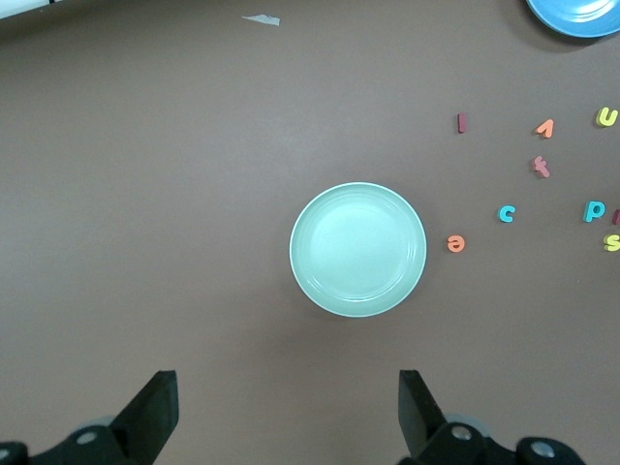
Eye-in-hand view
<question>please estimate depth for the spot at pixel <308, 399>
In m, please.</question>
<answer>0.593 m or so.</answer>
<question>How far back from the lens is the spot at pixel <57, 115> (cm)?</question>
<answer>Depth: 54.7 cm.</answer>
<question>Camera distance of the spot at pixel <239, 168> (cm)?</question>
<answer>55.5 cm, roughly.</answer>
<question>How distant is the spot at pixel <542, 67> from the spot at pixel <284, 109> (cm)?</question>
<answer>My estimate is 38.0 cm.</answer>
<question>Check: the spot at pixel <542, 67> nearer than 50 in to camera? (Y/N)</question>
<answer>Y</answer>
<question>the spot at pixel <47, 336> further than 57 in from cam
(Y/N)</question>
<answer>N</answer>
